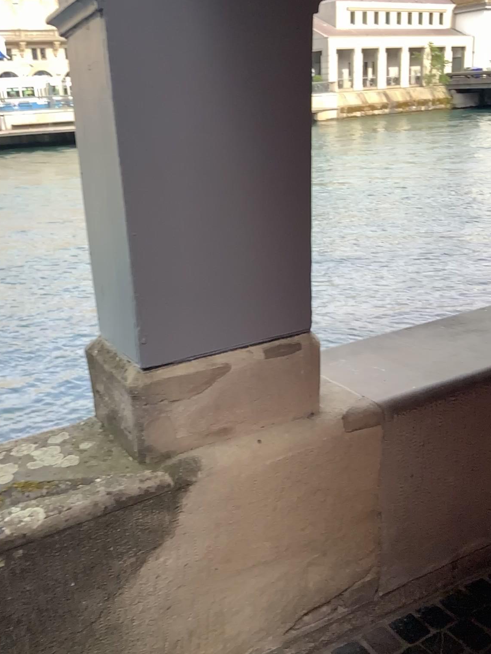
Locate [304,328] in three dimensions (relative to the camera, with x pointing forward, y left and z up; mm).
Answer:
(1695, -146, -3)

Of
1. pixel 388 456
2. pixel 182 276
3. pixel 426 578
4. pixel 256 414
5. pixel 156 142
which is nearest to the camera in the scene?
pixel 156 142

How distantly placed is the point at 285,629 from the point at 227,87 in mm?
1382

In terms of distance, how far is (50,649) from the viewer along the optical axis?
1.47 m

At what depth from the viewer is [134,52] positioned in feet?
4.33

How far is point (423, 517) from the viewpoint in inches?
78.3

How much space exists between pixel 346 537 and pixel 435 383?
490 mm

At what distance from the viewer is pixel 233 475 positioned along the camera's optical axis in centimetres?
163

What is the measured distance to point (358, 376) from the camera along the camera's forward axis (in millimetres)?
1946

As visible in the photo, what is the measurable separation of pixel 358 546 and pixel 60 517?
2.85 ft

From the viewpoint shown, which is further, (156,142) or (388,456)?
(388,456)

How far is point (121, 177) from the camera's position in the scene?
137cm

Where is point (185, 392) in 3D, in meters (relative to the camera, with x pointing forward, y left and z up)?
(1.56, 0.14, -0.15)

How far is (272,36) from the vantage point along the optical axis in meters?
1.45

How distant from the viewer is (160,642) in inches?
64.1

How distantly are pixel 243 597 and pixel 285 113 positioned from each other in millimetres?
1184

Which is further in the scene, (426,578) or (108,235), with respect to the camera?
(426,578)

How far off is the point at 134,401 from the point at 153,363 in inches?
3.9

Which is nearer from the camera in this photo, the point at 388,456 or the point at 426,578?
the point at 388,456

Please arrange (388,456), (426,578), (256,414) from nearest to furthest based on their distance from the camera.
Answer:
(256,414), (388,456), (426,578)

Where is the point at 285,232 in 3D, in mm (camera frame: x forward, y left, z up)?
(1601, -93, 222)

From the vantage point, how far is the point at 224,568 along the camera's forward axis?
1673mm

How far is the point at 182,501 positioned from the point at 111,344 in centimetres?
40
